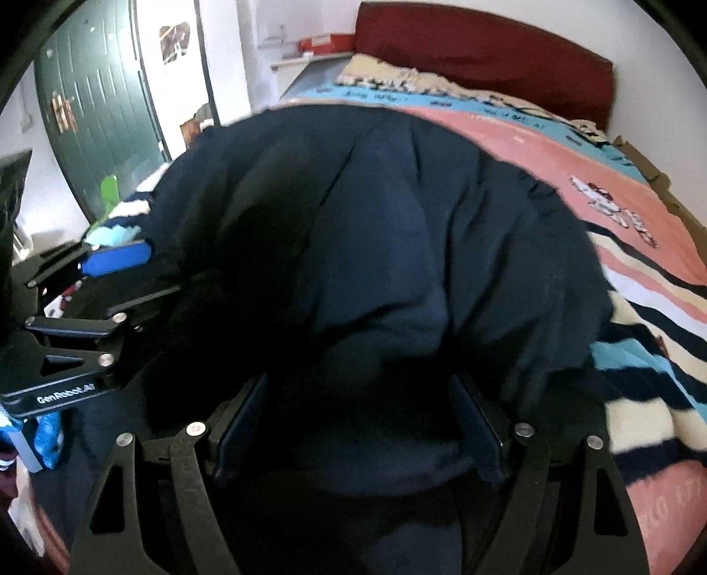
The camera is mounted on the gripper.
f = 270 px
Distance from camera to point 495,152: does it exceed 100 cm?
No.
Of the two, point 144,231 and point 236,427, which is closest to the camera?
Point 236,427.
nearer the camera? point 227,423 or point 161,135
Point 227,423, it seems.
Compare the depth of point 504,452 and point 576,173. Which is farther?
That would be point 576,173.
What distance separates point 161,135 from point 144,231, in cm? Roughly is fine.
I'd say 208 cm.
